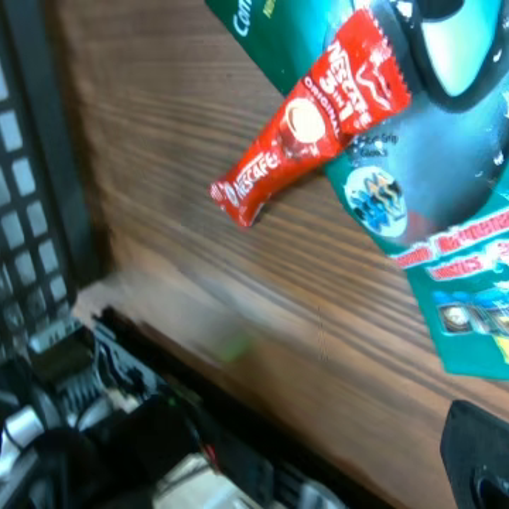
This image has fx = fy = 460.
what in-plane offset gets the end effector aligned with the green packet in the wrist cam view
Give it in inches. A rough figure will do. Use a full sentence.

To center the green packet on the tool axis, the gripper moves 3 inches to the right and 1 inch up.

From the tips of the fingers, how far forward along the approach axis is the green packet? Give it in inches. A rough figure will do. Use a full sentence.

Looking down the gripper's axis, the fingertips are behind the green packet by 2 inches.

